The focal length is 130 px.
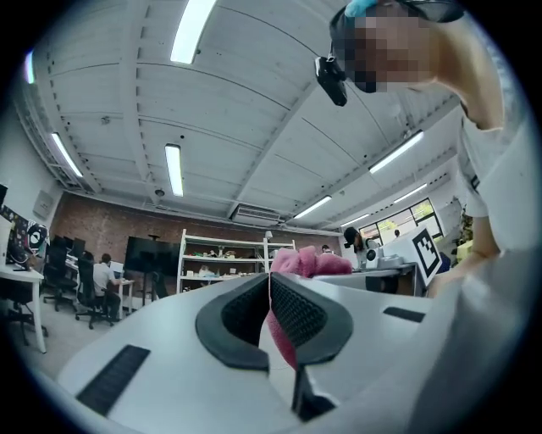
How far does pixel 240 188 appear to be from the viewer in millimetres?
2981

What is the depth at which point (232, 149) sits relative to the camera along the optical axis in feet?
6.539

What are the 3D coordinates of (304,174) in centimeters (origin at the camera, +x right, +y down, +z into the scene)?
(74.8, -90.7, 268.2)

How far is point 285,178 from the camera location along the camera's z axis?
2795 mm

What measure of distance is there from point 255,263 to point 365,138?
4.132 m

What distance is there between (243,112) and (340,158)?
1.993m

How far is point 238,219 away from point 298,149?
269.6 centimetres

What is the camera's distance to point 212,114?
54.82 inches

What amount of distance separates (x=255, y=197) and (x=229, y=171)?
43.03 inches

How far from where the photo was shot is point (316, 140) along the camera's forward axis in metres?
1.902

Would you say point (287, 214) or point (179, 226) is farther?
point (287, 214)

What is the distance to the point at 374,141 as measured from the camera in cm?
183.0

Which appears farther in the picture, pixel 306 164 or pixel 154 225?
pixel 154 225

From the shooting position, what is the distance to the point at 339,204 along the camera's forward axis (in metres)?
4.060

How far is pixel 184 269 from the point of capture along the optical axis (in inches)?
106.38

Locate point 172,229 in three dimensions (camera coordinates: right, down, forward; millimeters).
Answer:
(-2758, 393, 3065)

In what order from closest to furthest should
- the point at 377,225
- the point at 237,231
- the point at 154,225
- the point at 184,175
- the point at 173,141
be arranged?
the point at 173,141
the point at 184,175
the point at 154,225
the point at 237,231
the point at 377,225
